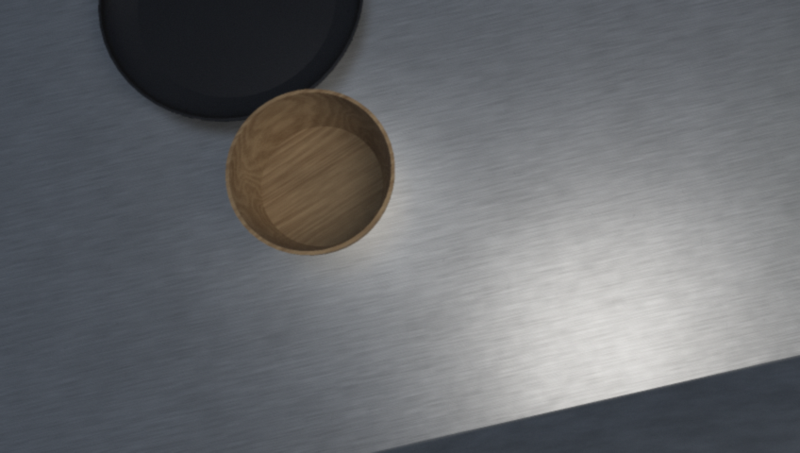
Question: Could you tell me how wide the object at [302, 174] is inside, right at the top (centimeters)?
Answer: 13

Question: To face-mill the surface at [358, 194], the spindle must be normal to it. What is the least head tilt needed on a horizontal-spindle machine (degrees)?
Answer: 90

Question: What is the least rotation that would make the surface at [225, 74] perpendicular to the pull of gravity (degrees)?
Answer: 0

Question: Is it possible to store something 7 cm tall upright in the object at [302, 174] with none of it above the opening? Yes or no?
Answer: No

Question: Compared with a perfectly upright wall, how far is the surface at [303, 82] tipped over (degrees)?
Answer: 69

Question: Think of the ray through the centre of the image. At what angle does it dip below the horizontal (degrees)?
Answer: 80

